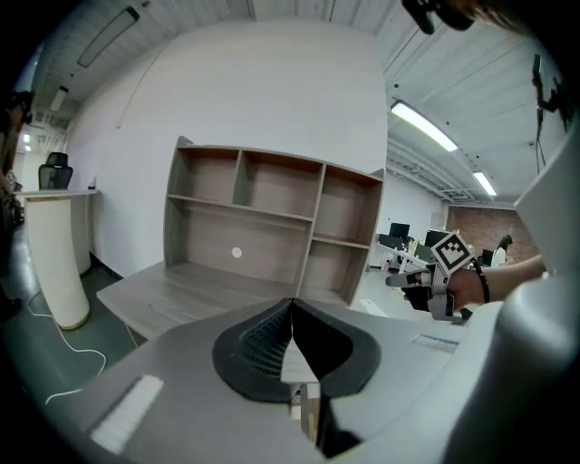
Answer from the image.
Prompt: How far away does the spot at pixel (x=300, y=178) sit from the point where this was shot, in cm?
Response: ~57.2 cm

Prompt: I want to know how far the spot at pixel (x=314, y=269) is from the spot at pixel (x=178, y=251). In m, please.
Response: ~0.678 m

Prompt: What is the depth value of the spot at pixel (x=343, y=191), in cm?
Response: ~58.1 cm

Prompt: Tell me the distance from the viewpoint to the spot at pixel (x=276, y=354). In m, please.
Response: ~0.078 m

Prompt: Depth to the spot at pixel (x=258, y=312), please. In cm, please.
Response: ~8.1 cm

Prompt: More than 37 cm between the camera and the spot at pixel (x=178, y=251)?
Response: yep

